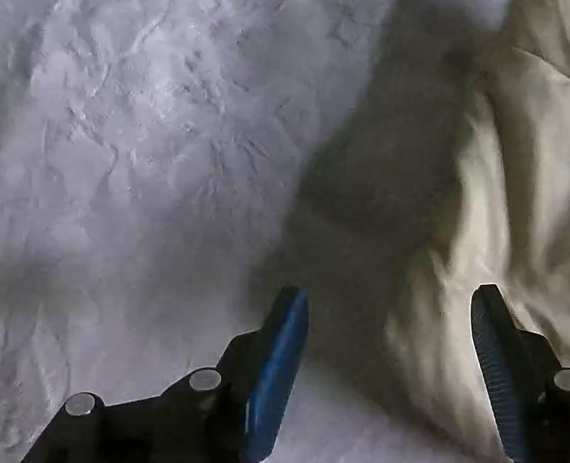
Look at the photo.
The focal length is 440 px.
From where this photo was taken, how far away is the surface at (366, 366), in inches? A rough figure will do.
Roughly 7 in from the viewpoint.
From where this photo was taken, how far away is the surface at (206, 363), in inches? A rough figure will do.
Roughly 7 in from the viewpoint.
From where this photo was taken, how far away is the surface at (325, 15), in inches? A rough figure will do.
Roughly 8 in from the viewpoint.
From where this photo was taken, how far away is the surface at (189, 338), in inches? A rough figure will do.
Roughly 7 in from the viewpoint.
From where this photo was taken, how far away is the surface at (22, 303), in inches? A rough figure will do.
Roughly 7 in from the viewpoint.
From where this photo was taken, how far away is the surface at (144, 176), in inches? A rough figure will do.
Roughly 8 in from the viewpoint.
